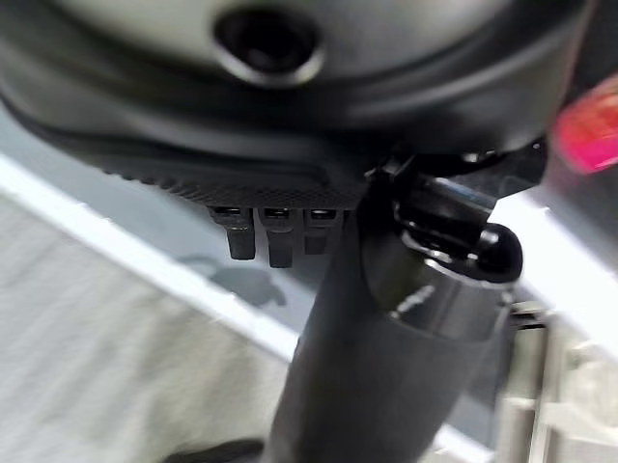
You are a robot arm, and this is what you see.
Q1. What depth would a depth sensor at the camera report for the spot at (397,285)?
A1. 2.5 inches

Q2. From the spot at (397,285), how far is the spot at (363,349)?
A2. 0.8 inches

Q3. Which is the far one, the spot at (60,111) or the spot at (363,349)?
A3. the spot at (363,349)

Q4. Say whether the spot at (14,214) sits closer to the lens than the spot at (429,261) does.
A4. nope

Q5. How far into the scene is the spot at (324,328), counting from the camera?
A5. 3.2 inches

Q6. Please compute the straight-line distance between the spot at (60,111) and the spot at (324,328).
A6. 2.8 inches

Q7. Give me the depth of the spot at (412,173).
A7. 2.5 inches

